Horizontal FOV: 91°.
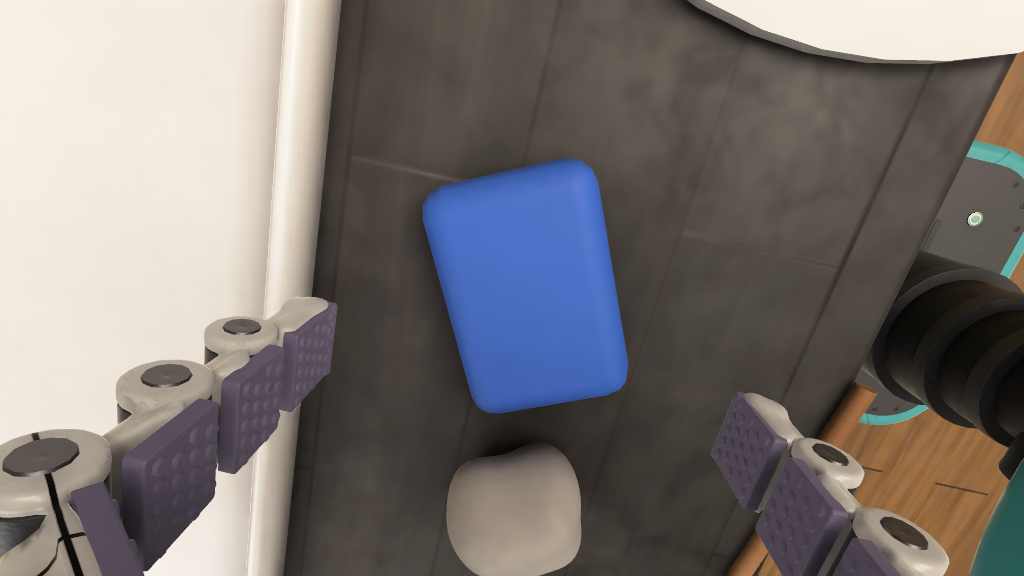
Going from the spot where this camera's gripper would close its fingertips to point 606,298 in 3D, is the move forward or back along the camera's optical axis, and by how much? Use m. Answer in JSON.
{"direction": "forward", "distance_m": 0.105}

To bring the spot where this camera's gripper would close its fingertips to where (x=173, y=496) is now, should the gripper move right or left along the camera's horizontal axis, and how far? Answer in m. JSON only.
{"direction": "left", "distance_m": 0.062}

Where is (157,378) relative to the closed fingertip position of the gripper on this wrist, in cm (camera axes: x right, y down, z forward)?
(-6.9, -1.1, -5.7)

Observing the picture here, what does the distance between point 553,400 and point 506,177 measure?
4.74 inches

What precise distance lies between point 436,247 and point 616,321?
0.099 metres

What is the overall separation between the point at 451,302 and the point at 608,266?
8.2 centimetres

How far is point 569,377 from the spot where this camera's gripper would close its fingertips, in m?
0.120

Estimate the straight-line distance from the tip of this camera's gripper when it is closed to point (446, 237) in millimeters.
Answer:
115

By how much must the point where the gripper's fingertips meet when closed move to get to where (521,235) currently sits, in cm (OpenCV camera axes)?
(-0.1, -5.2, 9.4)

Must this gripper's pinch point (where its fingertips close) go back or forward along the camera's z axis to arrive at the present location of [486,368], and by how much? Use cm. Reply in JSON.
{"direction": "forward", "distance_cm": 11.6}

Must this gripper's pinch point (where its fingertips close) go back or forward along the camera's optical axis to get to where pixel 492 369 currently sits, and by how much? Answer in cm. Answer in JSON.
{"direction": "forward", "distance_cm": 11.6}

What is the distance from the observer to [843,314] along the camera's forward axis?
0.278 m

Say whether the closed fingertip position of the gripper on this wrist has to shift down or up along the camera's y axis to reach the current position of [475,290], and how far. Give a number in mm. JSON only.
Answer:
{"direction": "up", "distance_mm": 26}

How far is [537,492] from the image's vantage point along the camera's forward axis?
25.8 centimetres

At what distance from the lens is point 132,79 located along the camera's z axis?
249 millimetres

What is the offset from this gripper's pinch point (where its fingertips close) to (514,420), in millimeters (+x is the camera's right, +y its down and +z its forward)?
(-4, 54, 160)

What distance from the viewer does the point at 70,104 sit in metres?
0.254

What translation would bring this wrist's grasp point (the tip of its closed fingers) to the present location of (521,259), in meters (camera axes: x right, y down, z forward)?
(-0.001, -0.041, 0.097)

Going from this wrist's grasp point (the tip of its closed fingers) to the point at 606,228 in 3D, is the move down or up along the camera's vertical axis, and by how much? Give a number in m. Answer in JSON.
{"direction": "up", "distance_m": 0.059}

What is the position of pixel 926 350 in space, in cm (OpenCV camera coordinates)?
(40.6, 6.1, 49.1)
